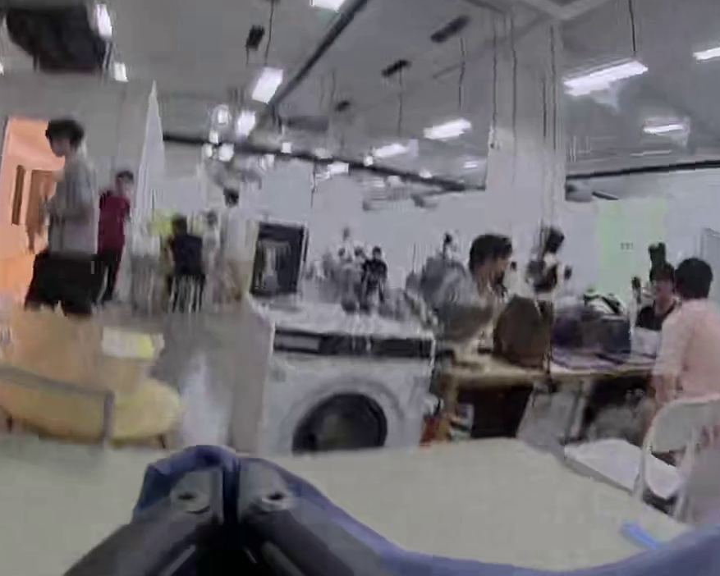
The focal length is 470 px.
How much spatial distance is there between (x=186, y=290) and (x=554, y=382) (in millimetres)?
5112

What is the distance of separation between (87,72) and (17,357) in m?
5.789

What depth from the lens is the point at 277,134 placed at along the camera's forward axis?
829.0 centimetres

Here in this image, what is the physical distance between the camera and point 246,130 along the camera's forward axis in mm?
8009

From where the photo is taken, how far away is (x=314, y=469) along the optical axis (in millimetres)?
1099

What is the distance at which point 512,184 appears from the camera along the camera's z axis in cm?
682.3

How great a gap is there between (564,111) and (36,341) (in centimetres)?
782.0

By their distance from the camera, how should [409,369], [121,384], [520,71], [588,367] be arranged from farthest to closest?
[520,71] → [588,367] → [409,369] → [121,384]

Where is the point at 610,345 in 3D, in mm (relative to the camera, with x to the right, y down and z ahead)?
(1372, 313, 2358)

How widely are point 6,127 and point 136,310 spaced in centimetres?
308.1

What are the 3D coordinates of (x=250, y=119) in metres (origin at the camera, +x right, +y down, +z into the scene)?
(-1.893, -3.096, 8.021)

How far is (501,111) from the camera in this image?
698.7cm

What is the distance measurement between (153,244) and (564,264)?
5.091 m

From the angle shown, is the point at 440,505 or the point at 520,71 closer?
the point at 440,505

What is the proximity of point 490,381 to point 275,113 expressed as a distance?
303.31 inches

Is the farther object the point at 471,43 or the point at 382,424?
the point at 471,43

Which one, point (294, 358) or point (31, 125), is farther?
point (31, 125)

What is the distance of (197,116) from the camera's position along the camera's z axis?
24.786ft

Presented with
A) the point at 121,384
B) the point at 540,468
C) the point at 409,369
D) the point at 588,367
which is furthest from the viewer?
the point at 588,367

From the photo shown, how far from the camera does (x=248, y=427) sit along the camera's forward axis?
151.3cm

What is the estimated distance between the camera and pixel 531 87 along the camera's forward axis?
675.6 centimetres

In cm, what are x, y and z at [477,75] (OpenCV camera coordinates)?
(217.2, -350.9, 745.2)

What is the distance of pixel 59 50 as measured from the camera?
13.962 ft
